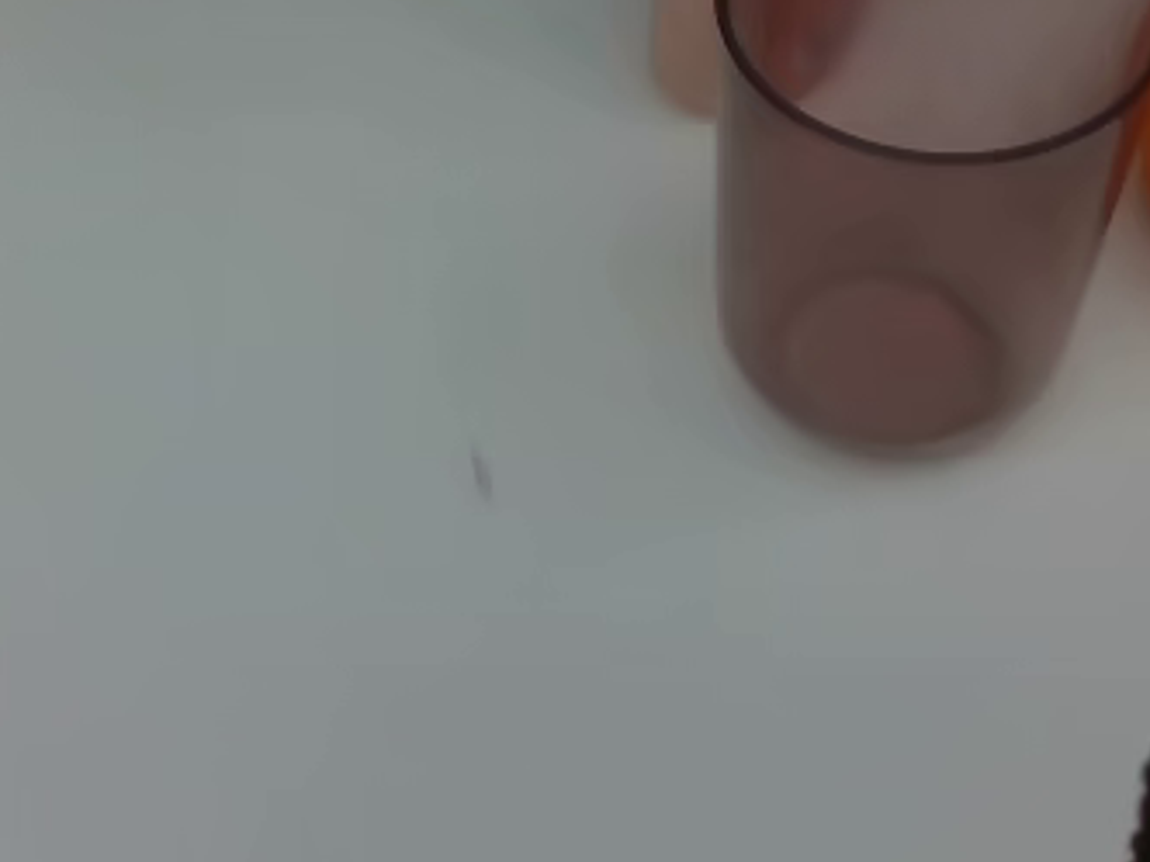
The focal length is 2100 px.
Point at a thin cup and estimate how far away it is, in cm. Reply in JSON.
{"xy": [950, 12], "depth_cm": 37.7}
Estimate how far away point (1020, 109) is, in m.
0.38
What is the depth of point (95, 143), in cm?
45.6
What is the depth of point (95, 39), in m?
0.47
